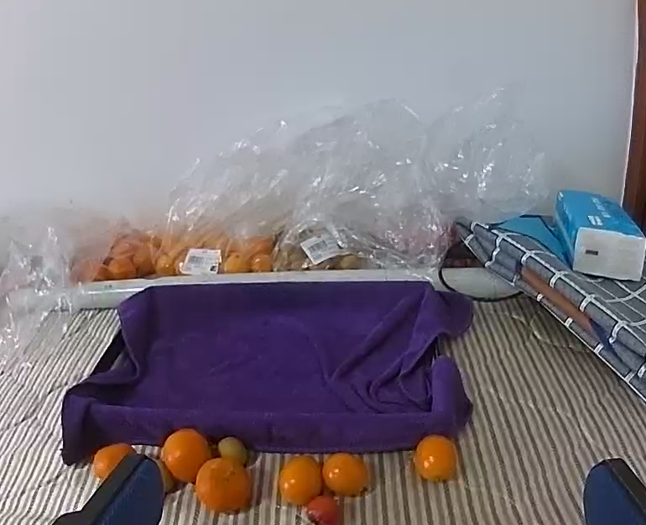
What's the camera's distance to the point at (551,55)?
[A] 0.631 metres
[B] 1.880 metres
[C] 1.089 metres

A

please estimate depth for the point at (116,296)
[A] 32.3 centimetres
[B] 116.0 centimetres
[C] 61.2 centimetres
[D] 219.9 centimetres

C

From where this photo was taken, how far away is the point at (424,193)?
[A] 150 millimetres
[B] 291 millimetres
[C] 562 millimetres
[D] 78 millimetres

C

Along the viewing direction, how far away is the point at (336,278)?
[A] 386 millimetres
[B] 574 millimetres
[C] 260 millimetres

B

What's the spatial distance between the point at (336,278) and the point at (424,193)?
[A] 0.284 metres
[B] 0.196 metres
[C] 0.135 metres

C

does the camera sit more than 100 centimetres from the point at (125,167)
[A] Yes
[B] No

B

